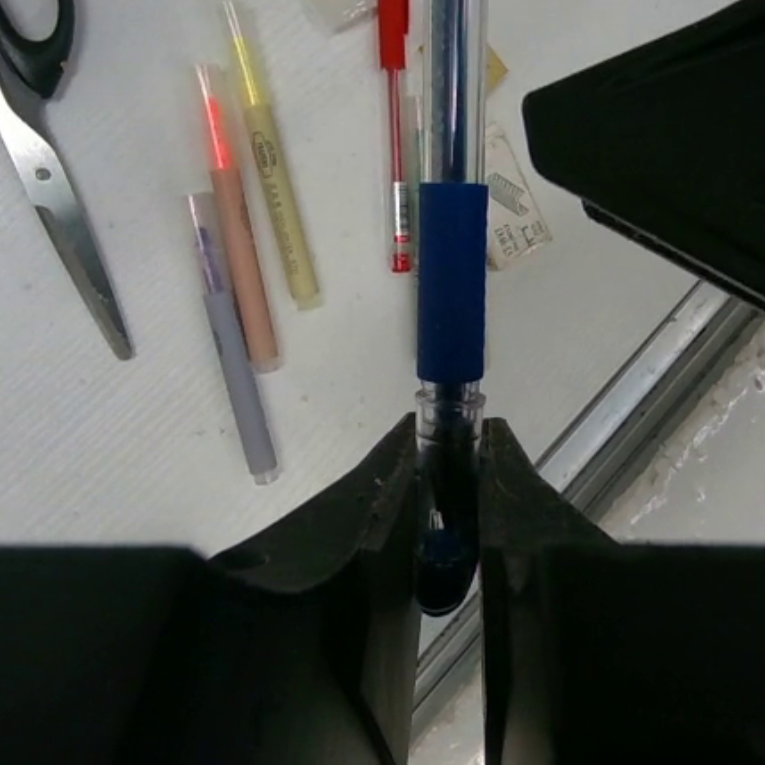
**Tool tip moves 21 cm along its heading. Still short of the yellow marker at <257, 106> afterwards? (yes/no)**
no

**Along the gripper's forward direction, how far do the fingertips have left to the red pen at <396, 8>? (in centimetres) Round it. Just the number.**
20

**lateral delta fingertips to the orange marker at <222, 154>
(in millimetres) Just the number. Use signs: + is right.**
-91

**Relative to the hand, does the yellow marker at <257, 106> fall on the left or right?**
left

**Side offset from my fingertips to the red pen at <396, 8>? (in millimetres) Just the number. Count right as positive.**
-28

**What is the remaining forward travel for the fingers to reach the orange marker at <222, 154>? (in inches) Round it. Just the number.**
5

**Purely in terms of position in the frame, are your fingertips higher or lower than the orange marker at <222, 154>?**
lower

